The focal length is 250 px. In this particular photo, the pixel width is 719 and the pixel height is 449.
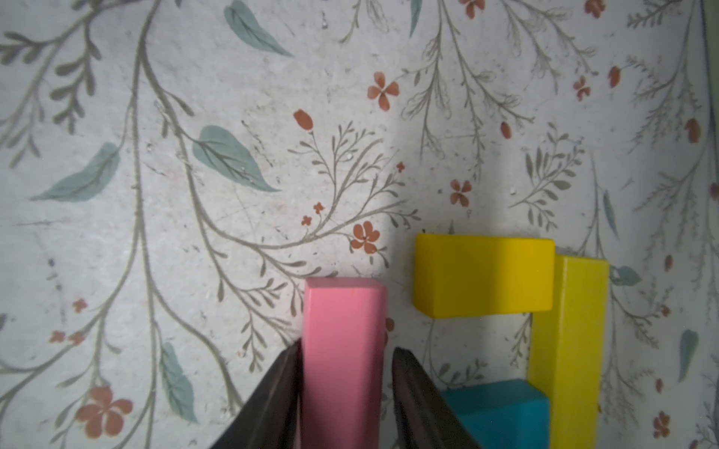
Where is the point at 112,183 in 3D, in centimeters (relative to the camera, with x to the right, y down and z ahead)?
(-7.8, -1.1, 8.3)

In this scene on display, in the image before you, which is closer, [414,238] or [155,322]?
[155,322]

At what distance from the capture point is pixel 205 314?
90 mm

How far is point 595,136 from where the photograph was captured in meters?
0.14

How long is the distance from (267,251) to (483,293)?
8.7 cm

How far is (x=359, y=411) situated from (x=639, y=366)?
0.591 feet

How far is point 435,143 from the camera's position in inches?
4.44

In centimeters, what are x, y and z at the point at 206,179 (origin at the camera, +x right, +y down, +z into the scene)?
(-5.1, -1.3, 9.0)

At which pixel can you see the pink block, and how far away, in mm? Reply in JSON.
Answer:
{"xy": [342, 311], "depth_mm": 83}

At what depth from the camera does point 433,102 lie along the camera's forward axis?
11.2 centimetres

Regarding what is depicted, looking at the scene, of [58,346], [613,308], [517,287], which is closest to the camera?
[58,346]

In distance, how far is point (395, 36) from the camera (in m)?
0.11

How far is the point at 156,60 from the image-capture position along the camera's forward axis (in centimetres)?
8.6

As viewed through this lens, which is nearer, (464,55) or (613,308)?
(464,55)

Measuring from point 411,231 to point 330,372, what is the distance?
0.197 feet

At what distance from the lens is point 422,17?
11.1 cm

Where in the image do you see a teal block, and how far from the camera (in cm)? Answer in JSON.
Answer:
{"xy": [501, 411], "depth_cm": 10.6}

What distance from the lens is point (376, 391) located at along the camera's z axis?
86mm

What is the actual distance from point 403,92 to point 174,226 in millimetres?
102
